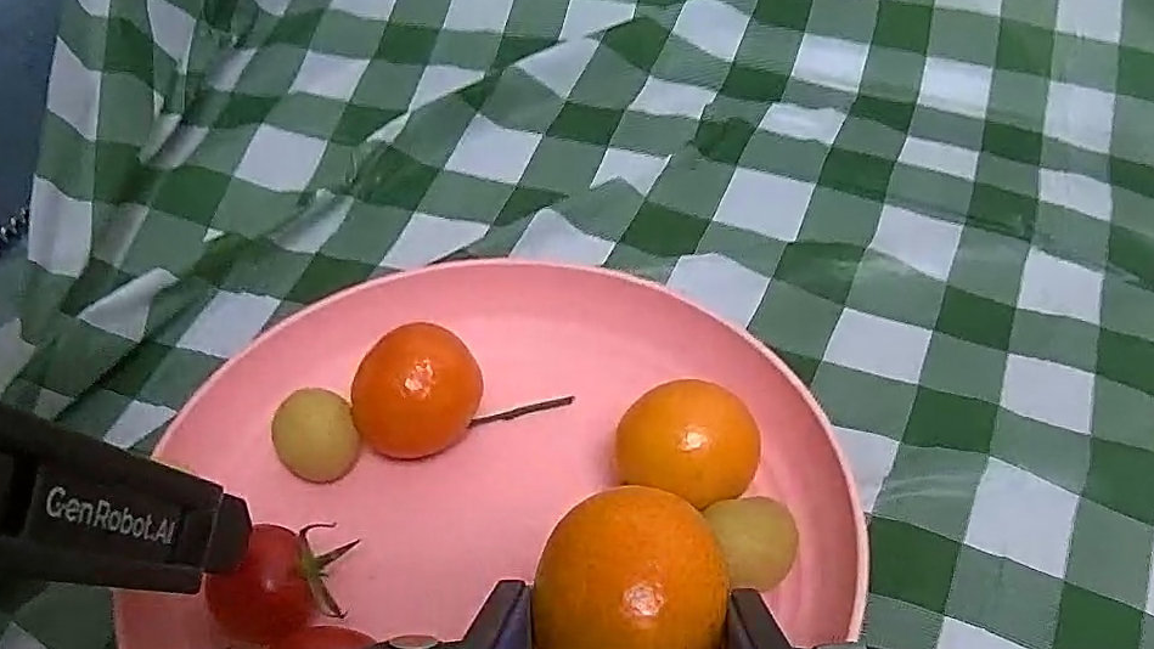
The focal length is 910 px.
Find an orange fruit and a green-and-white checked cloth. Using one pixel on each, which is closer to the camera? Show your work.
Orange fruit: pixel (629, 591), depth ≈ 13.5 cm
Green-and-white checked cloth: pixel (1081, 10), depth ≈ 37.5 cm
Comparison: 13.5 < 37.5
Closer: orange fruit
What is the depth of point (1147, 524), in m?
0.251
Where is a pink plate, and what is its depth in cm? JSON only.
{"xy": [446, 525], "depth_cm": 25.4}
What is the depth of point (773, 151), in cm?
37.5
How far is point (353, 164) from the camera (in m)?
0.356
